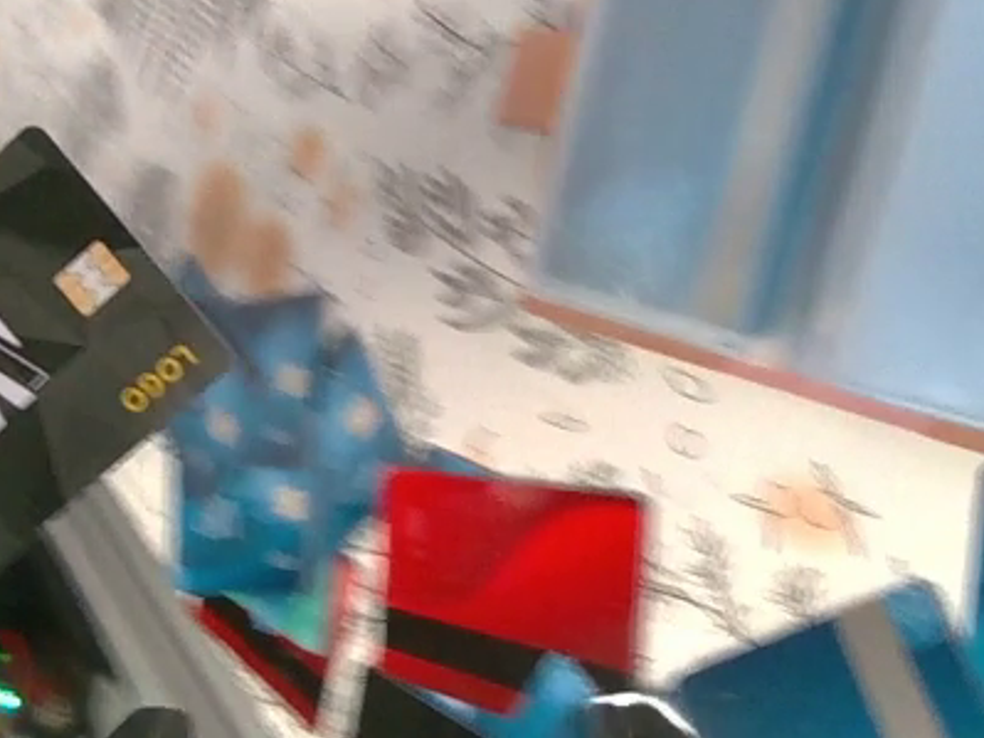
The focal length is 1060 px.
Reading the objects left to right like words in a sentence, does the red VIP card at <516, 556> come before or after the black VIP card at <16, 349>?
after
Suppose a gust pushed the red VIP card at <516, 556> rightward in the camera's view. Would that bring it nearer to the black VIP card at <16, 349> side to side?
no
